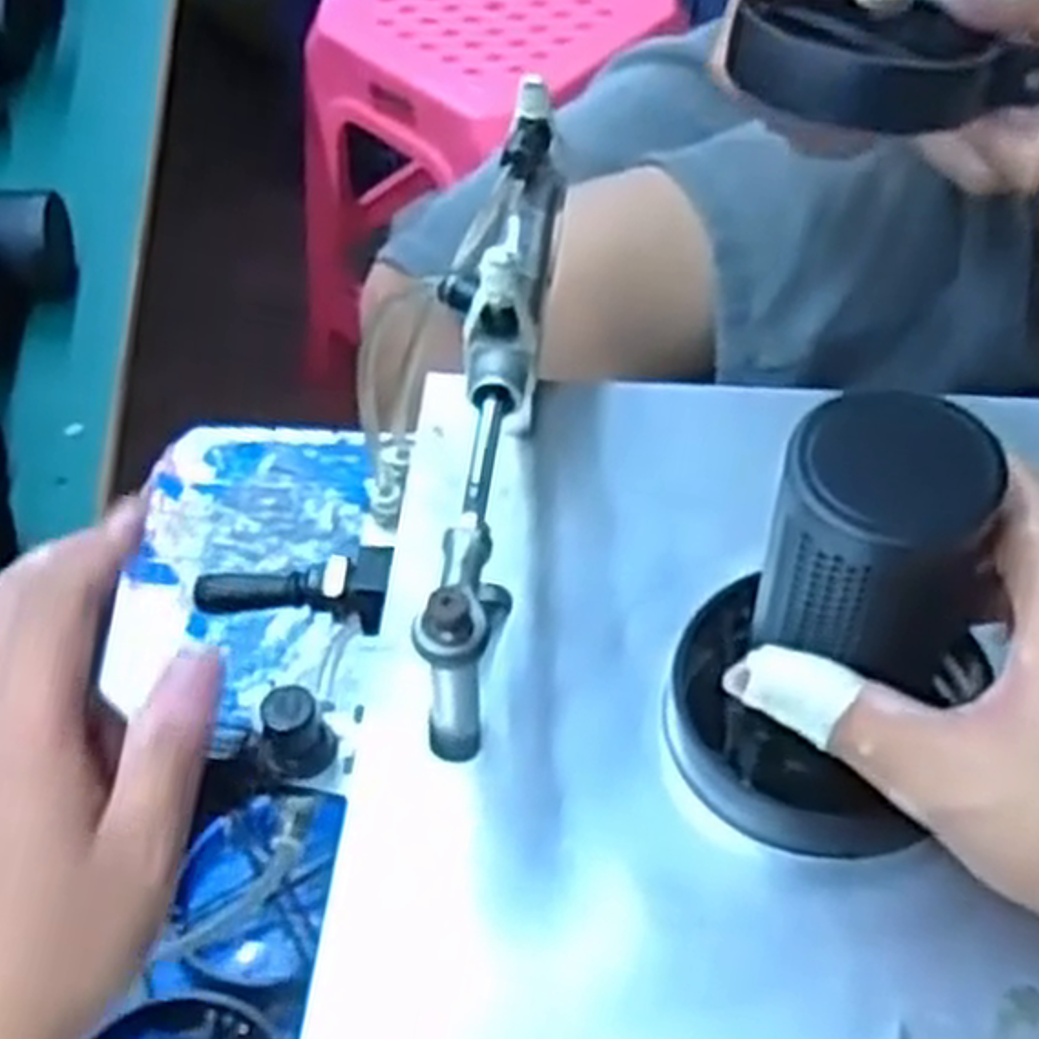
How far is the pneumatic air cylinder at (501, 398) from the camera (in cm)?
49.2
